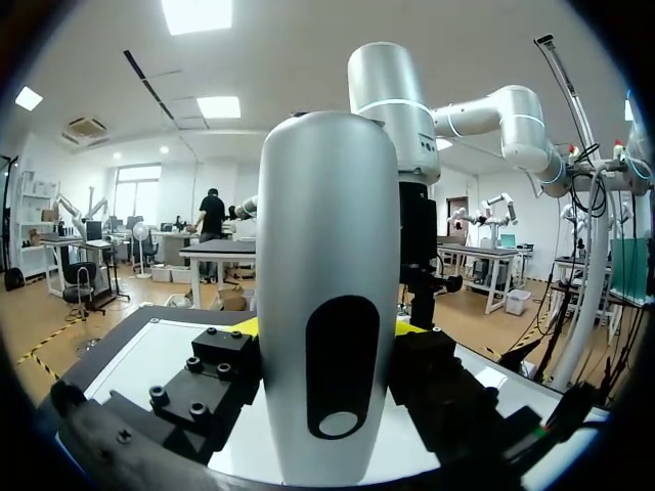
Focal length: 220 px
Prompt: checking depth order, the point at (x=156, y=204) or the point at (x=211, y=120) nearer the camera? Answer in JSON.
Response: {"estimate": "point at (x=211, y=120)"}

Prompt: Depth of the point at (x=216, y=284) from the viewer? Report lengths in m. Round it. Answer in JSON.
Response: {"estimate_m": 3.0}

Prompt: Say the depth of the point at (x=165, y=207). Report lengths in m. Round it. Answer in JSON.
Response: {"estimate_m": 4.0}

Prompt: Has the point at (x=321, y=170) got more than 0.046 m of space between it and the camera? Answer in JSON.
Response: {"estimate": true}

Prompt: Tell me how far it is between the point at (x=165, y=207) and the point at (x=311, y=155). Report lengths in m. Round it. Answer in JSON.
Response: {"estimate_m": 5.5}

